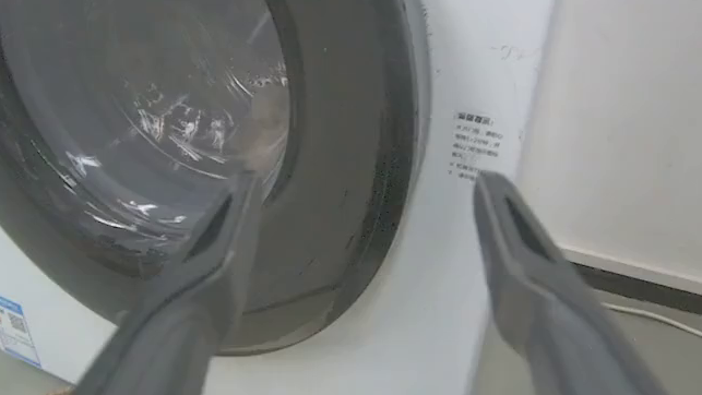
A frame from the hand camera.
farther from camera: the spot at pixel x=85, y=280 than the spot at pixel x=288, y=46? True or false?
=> true
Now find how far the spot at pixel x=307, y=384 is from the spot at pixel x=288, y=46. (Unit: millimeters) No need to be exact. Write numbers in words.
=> three hundred thirty-four millimetres
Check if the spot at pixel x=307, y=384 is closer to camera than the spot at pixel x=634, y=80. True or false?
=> true
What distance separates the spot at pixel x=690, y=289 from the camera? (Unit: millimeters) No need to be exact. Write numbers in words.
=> eight hundred eighty-four millimetres
